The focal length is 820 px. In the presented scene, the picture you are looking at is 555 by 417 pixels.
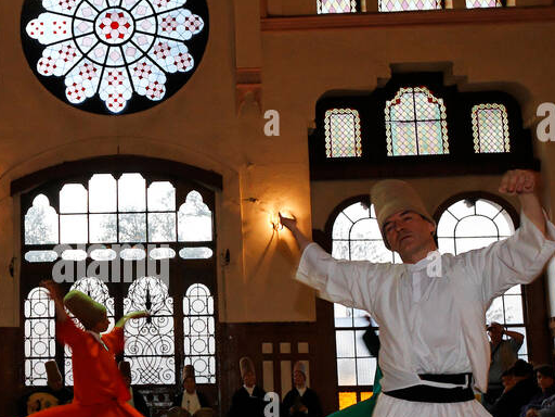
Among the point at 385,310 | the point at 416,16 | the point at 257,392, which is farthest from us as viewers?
the point at 416,16

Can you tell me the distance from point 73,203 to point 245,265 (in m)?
2.63

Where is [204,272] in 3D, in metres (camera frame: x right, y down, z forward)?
(-1.03, 0.89, 11.57)

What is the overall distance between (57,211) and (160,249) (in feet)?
5.17

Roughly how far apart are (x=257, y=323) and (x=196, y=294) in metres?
1.02

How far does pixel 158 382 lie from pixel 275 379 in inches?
63.4

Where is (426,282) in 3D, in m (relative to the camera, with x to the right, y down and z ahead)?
(0.50, 0.27, 2.99)

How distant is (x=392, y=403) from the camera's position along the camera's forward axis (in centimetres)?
292

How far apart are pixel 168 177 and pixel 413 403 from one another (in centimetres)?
919

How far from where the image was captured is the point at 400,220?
3.14 meters

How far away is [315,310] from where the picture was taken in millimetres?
11631

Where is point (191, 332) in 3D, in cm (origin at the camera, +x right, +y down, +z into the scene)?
(-119, 173, 1135)

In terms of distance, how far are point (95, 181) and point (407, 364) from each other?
927 cm

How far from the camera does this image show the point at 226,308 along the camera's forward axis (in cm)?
1115

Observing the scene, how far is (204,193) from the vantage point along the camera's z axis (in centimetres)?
1186

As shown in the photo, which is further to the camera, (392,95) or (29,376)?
(392,95)

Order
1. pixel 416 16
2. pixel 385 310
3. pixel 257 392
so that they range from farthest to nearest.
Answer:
1. pixel 416 16
2. pixel 257 392
3. pixel 385 310

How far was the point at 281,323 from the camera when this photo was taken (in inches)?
437

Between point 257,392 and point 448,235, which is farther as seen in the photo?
point 448,235

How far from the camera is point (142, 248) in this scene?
11520 millimetres

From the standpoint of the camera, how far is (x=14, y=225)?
36.4ft

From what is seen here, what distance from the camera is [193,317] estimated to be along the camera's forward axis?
11.4 metres

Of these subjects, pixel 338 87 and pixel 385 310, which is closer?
pixel 385 310
